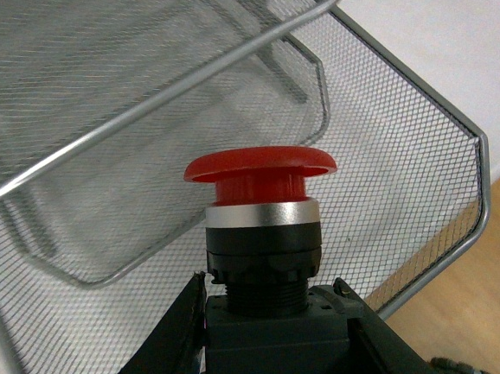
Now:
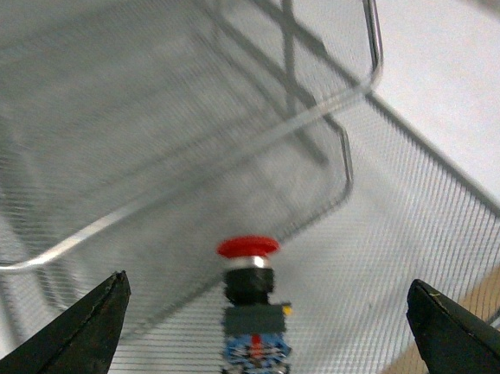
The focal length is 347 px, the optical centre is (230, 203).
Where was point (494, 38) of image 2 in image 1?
out of view
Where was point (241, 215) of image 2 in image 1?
hidden
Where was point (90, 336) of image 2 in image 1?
on the gripper
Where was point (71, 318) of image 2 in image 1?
on the gripper
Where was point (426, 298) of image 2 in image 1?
on the gripper
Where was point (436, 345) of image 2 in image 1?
on the gripper
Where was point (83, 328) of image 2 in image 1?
on the gripper
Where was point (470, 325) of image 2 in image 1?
on the gripper
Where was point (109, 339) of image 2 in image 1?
on the gripper
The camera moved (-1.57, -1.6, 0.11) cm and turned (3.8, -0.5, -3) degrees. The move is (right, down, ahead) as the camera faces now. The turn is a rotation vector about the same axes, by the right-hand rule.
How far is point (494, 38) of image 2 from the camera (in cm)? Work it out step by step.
Match in image 1: out of view, so can't triangulate
Estimated depth ≈ 43.4 cm
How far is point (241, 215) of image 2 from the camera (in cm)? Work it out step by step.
Match in image 1: hidden, so can't triangulate
Estimated depth ≈ 31.3 cm
